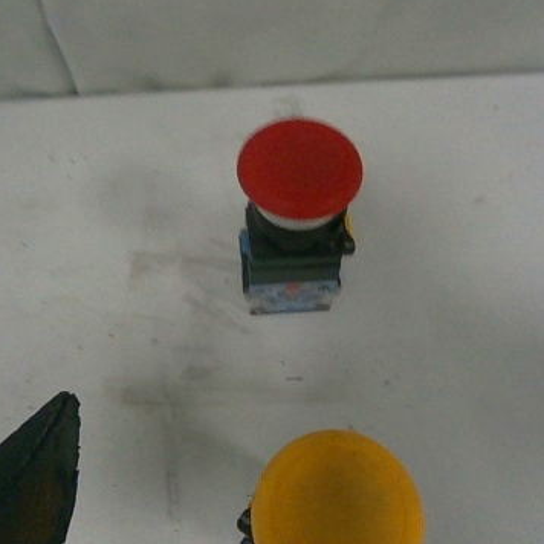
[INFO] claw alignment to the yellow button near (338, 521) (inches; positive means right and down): 0.4, 1.8
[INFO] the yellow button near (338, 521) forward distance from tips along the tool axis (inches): 0.4
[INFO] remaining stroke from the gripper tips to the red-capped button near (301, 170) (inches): 3.7
